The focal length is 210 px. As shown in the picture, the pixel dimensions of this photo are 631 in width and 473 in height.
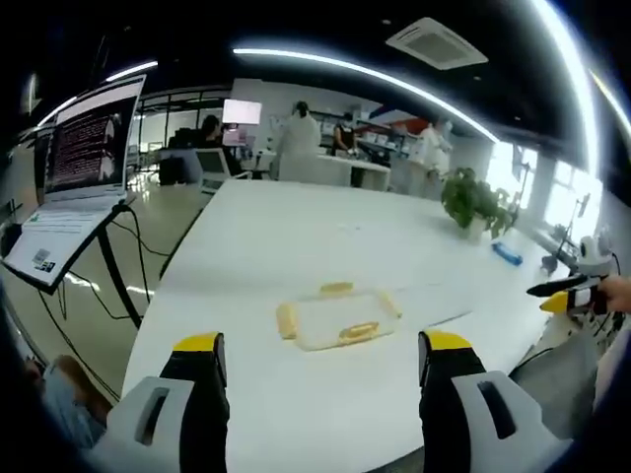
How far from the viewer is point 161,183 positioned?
329.8cm

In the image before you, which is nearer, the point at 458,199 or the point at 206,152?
the point at 458,199

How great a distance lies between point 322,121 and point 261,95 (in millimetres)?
1549

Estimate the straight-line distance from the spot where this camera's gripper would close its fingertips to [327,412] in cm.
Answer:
16.3

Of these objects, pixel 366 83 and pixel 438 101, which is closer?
pixel 438 101

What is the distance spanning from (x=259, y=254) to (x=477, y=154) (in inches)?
232.60

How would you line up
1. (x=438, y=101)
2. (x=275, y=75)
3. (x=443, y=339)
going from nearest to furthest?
(x=443, y=339) < (x=438, y=101) < (x=275, y=75)

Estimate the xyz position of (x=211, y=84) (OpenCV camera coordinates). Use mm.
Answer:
(-2516, -3481, 3329)

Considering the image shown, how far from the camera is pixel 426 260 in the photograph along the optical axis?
547 millimetres

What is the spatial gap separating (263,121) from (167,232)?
314.4 cm

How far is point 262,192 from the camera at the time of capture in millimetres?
920

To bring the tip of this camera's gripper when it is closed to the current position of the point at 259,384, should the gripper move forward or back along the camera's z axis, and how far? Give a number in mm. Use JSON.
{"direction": "forward", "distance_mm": 75}

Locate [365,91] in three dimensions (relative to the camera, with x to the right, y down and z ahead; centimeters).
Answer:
(100.6, -334.6, 389.6)

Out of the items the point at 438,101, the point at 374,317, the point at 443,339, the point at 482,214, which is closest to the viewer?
the point at 443,339

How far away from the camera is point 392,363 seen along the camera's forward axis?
0.821ft

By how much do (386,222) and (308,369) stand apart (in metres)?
0.656

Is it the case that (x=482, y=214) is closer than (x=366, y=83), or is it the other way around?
(x=482, y=214)

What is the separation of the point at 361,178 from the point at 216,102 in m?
3.705

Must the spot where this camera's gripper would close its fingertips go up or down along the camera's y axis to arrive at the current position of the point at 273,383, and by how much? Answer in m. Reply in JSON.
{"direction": "down", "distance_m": 0.130}

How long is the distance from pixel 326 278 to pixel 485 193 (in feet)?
2.556

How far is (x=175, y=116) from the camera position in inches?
133.99

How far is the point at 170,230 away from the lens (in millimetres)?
2074

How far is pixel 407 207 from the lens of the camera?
1065mm

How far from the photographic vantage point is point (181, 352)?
7.2cm

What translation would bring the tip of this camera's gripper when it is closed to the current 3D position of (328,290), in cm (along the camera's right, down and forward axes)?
(1.5, 4.3, 23.2)

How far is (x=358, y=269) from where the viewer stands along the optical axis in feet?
1.525

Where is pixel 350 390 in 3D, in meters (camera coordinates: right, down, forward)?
(0.036, 0.194, 0.209)
